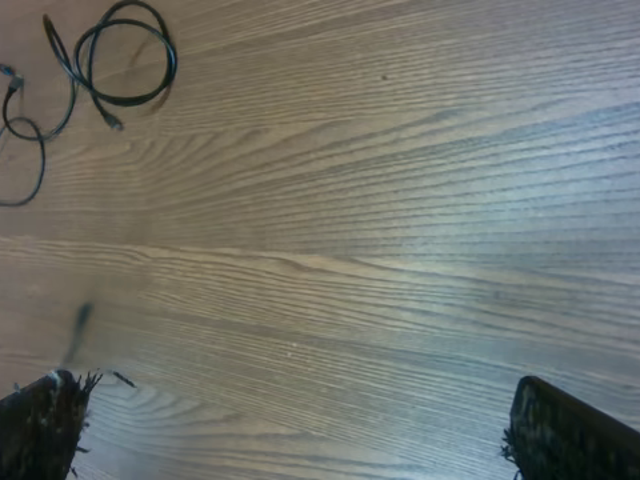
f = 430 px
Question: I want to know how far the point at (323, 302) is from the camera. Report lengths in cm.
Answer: 39.1 cm.

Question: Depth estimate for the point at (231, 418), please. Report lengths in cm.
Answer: 43.7 cm.

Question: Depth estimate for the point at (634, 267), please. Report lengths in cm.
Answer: 28.9 cm.

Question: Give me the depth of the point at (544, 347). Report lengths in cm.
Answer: 31.2 cm.

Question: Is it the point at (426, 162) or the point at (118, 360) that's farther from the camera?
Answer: The point at (118, 360).

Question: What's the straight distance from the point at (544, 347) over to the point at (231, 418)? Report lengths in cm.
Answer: 29.9 cm.

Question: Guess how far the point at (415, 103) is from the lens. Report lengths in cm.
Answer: 35.5 cm.

